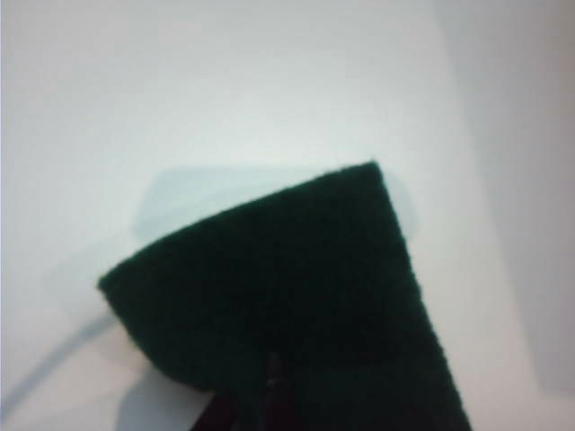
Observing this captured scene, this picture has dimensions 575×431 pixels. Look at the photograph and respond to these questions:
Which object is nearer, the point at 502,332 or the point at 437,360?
the point at 437,360

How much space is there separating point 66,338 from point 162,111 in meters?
0.066

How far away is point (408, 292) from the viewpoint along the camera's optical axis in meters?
0.088

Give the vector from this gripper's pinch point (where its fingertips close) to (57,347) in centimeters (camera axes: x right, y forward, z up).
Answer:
(-4.9, 0.5, 0.6)

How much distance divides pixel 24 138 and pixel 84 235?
0.104 ft

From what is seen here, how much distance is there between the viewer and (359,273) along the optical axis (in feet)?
0.280

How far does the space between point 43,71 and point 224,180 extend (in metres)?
0.060

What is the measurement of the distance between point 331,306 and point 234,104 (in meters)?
0.071

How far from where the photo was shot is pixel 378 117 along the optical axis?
134 mm

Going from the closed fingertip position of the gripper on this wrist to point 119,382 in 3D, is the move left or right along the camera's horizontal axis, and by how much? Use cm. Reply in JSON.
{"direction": "left", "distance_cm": 3.4}

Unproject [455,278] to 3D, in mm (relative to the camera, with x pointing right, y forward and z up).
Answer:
(49, 125, -19)

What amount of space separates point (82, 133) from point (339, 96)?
0.255 feet

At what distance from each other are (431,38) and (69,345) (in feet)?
0.489

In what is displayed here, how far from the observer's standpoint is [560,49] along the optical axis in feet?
0.519

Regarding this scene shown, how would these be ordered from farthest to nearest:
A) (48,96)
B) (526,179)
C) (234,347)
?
(526,179), (48,96), (234,347)

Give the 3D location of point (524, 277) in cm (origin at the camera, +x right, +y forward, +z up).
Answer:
(7.2, 13.0, -1.9)

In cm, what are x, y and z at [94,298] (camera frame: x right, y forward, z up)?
(-5.1, 10.4, -2.1)

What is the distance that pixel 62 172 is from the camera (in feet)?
0.363

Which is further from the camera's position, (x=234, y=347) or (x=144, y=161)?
(x=144, y=161)

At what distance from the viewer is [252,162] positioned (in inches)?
4.79

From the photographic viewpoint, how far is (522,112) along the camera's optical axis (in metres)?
0.146

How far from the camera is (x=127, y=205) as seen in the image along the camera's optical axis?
11.2cm

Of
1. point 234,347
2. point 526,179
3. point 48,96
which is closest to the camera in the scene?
point 234,347

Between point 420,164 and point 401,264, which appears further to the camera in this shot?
point 420,164

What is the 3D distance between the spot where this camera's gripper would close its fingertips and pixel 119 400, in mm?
35

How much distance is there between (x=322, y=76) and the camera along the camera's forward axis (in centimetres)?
13.4
